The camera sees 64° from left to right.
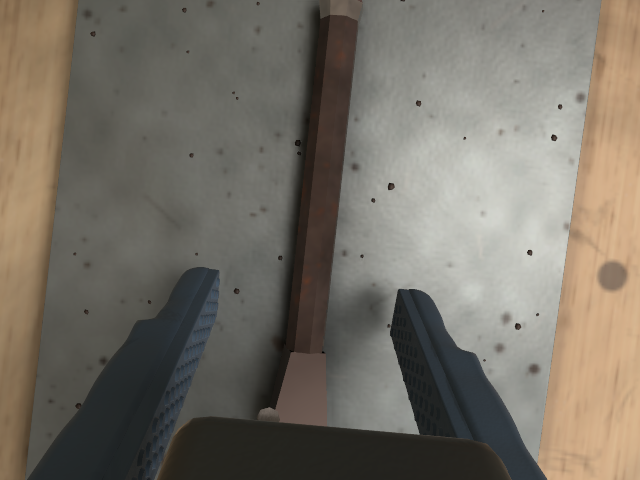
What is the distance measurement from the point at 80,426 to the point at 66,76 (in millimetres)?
150

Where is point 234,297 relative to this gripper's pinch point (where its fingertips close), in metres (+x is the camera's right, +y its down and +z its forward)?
(-0.027, 0.001, 0.020)

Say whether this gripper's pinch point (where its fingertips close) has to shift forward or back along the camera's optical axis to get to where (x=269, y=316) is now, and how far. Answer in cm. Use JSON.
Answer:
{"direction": "forward", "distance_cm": 2.1}

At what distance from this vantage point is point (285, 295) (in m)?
0.188

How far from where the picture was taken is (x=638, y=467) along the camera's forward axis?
0.681ft

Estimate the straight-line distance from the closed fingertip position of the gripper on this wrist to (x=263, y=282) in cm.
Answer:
2.7

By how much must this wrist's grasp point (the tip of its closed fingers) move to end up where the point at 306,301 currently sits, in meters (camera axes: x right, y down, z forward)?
(0.000, 0.001, 0.008)

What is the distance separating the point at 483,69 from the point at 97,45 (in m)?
0.141

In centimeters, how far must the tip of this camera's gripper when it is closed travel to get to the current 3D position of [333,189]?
4.0

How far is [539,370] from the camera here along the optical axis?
19.4cm

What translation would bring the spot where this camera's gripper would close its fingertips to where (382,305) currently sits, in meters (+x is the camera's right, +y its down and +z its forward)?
(0.028, 0.004, 0.023)

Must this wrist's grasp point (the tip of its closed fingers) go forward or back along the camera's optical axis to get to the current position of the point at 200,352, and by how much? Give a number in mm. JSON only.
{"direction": "back", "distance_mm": 29}

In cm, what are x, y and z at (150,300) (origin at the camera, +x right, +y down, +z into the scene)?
(-6.2, 2.2, 18.6)

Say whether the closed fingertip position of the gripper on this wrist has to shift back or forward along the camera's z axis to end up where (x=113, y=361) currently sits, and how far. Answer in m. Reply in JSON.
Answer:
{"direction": "back", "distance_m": 0.059}

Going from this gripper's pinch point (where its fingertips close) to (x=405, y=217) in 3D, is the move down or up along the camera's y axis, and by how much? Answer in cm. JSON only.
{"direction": "up", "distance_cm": 2.9}

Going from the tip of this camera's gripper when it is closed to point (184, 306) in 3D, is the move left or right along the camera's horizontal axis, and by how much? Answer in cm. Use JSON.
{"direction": "left", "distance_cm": 3.2}

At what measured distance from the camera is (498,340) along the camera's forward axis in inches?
7.59

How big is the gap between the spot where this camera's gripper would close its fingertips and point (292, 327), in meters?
0.016

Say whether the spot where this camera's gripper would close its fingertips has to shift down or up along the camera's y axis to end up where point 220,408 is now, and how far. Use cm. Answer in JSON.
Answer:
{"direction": "down", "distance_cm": 4.2}
